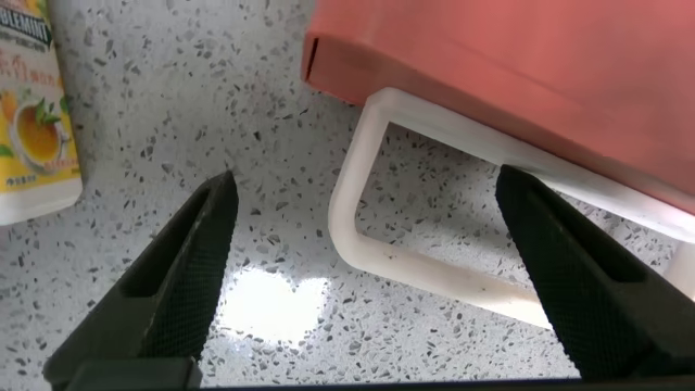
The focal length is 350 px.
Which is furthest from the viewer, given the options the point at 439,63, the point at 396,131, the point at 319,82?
the point at 396,131

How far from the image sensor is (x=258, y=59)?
0.455 feet

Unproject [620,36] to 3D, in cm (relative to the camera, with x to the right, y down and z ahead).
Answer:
(6.5, -3.7, 8.1)

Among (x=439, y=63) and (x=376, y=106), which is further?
(x=376, y=106)

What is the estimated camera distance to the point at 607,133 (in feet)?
0.263

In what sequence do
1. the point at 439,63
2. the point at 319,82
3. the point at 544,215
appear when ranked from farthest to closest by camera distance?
1. the point at 319,82
2. the point at 544,215
3. the point at 439,63

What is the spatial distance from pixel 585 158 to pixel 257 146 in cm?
11.2

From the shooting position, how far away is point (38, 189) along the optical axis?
0.108 meters

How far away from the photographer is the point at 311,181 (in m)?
0.149

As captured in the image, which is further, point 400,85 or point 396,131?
point 396,131

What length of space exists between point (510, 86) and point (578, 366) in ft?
0.230

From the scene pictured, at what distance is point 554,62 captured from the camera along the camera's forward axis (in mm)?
77

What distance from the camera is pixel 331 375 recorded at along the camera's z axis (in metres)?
0.164

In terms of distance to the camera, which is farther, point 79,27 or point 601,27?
point 79,27

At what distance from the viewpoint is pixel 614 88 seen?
0.080 meters

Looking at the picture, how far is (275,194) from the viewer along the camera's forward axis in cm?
14.7

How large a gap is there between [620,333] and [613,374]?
10 millimetres

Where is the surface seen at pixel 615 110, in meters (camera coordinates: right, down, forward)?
(0.064, -0.019, 0.080)

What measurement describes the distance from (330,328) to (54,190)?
119 millimetres

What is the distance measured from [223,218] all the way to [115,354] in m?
0.050

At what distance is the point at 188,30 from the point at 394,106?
92 mm

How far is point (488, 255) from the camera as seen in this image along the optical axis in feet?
0.547

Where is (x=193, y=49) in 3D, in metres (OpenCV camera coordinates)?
(-0.057, -0.056, 0.134)
